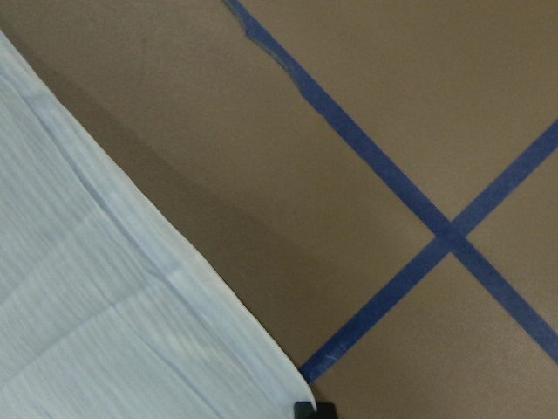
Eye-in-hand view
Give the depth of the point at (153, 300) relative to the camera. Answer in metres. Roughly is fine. About 0.19 m.
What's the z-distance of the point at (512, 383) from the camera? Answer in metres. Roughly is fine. About 0.19 m.
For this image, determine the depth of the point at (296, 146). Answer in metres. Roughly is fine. About 0.20 m.
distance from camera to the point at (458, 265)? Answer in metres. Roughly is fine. About 0.20 m.
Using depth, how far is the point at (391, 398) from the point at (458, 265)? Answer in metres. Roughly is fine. About 0.07 m.
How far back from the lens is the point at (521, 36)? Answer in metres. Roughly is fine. About 0.20 m.
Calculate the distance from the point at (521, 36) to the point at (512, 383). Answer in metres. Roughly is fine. About 0.17 m.
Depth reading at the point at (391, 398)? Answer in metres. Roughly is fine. About 0.19 m.
